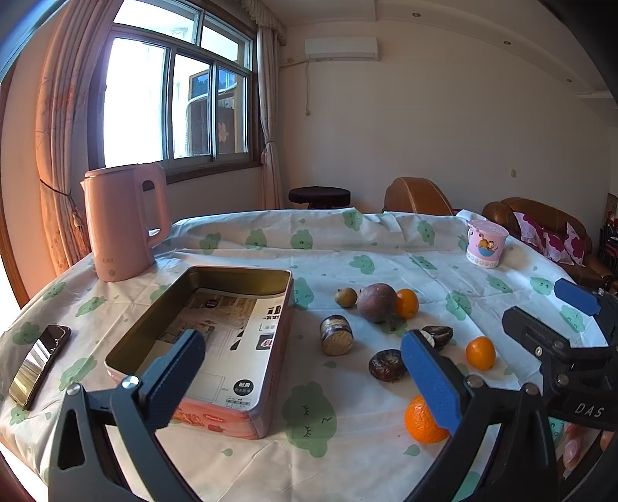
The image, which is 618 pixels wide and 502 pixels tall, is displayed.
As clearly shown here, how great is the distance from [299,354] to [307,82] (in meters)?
2.768

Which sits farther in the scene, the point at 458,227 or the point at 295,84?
the point at 295,84

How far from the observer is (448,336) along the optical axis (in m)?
0.202

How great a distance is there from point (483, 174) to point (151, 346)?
2.979 meters

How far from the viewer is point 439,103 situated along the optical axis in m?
1.755

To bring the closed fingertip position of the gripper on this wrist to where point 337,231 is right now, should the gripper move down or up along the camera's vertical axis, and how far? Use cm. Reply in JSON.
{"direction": "up", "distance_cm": 10.1}

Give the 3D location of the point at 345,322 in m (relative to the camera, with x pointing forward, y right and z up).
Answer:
(0.231, 0.044, -0.059)

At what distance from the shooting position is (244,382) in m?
0.192

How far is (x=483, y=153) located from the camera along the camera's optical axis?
1.816 meters

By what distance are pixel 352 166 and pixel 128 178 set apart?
2.369 meters

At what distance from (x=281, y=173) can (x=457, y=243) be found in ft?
7.531

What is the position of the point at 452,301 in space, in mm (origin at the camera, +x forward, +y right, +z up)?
(290, 217, -54)

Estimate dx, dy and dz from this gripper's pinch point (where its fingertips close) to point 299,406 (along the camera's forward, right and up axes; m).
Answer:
(0.041, -0.002, -0.084)

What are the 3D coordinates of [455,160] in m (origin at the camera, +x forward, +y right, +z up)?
(1.972, 1.658, 1.120)

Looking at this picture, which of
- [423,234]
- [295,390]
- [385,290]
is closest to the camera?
[295,390]

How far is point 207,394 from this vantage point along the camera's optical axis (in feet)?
0.577

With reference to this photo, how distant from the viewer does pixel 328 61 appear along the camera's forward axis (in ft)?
6.130

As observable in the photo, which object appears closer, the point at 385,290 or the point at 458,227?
the point at 385,290

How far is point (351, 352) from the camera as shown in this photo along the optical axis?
0.749 ft

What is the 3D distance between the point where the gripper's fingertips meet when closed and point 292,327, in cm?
14.1

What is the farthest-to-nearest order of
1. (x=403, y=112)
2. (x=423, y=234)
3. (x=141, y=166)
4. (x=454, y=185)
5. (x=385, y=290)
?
(x=454, y=185), (x=403, y=112), (x=423, y=234), (x=141, y=166), (x=385, y=290)

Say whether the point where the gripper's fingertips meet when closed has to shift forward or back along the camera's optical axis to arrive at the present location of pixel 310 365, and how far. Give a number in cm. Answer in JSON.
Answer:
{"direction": "forward", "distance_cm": 8.3}

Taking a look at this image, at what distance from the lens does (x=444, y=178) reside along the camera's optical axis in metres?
2.098

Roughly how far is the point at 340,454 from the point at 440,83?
295.5 cm

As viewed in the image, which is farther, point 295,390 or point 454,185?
point 454,185

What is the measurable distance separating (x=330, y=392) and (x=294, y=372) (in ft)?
0.132

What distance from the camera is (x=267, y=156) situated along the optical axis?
2.205 metres
